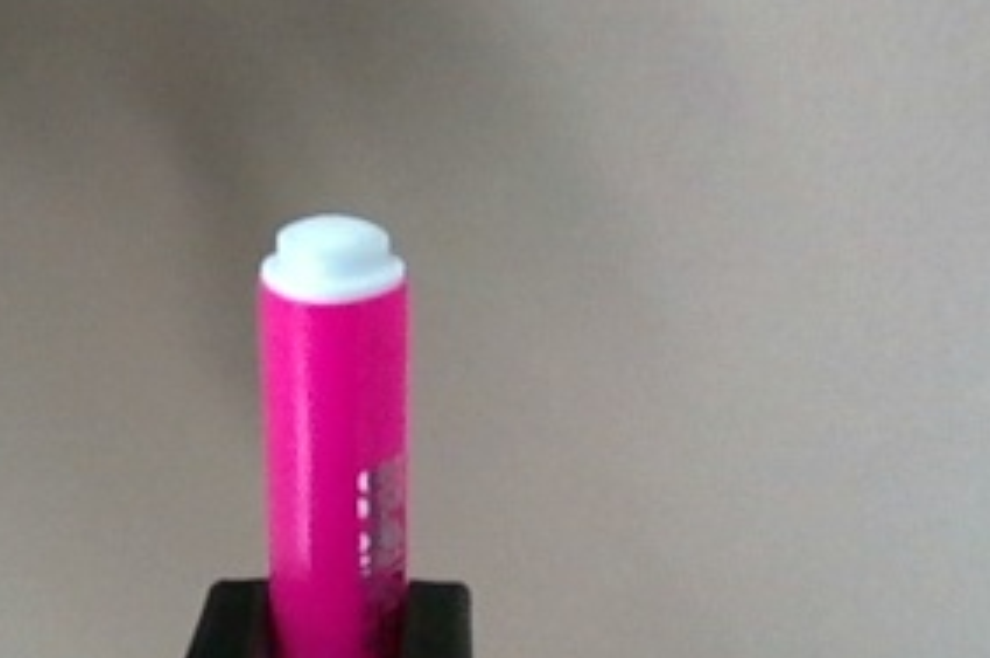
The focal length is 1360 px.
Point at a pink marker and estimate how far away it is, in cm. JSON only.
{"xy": [334, 285], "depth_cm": 13.6}
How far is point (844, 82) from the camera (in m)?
0.301
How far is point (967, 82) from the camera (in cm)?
30.0
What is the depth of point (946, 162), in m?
0.309
